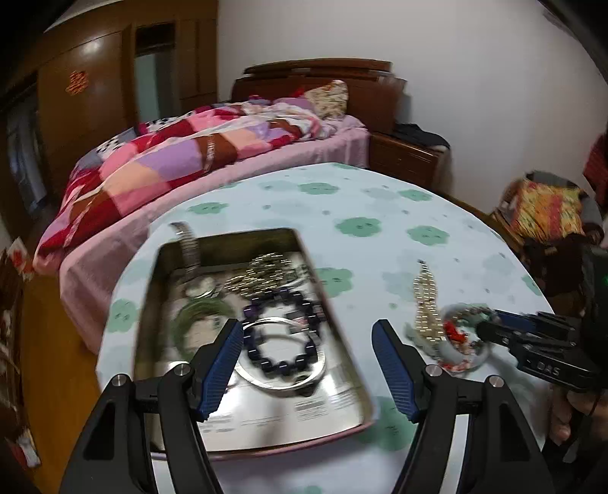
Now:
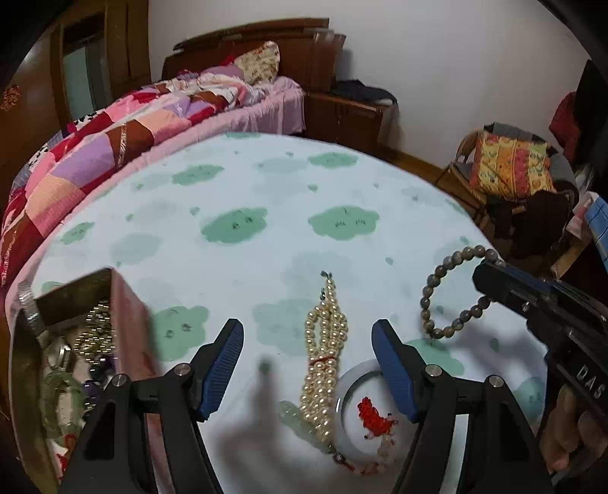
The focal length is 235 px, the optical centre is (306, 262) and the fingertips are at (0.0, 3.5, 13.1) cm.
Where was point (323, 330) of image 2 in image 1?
[425, 288]
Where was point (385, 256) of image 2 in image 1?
[454, 257]
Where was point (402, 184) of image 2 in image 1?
[462, 217]
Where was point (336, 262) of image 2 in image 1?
[425, 256]
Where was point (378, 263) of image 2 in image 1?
[451, 261]
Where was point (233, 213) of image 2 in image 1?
[356, 219]
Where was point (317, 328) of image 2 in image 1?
[420, 287]
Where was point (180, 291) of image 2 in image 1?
[329, 259]
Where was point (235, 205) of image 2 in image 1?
[355, 214]
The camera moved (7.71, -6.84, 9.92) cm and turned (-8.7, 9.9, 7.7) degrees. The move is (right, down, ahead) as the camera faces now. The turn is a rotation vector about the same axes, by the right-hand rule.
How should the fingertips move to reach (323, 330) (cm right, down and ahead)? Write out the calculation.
In image 1: (425, 288)
Lens distortion: significant, but it mostly cancels in the depth
With the camera's turn undone = (425, 288) rotated by (8.7, -9.9, -7.7) degrees = (378, 239)
Shift in y = 239 - 330 = -91 px
Pixels from centre = 239 - 262 = -23 px
Depth = (focal length * move down - pixels from centre * move ahead) / shift = (235 * (-6.84) - (-23) * 9.92) / (-91) = (-1607.4 - (-228.16)) / (-91) = -1379.24 / (-91) = 15.2 cm
Right of the camera = (x - centre x) * depth / focal length = (323 - 306) * 15.2 / 235 = 1.1 cm
Down from the camera = (y - centre y) * depth / focal length = (330 - 262) * 15.2 / 235 = 4.4 cm
Offset = (right, down, depth) - fingertips = (1.1, 4.4, 15.2) - (0.0, 3.5, 13.1) = (1.1, 0.9, 2.1) cm
Would closing now pinch that exact spot? no
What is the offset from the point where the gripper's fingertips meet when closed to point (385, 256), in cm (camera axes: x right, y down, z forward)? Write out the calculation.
In image 1: (454, 257)
Lens distortion: too large to triangulate
Estimated depth: about 19.9 cm
Right of the camera: about 7.0 cm
Down from the camera: about -0.5 cm
Offset = (right, down, depth) - fingertips = (7.0, -0.5, 19.9) - (0.0, 3.5, 13.1) = (7.0, -4.0, 6.8) cm
Would closing now pinch that exact spot? no
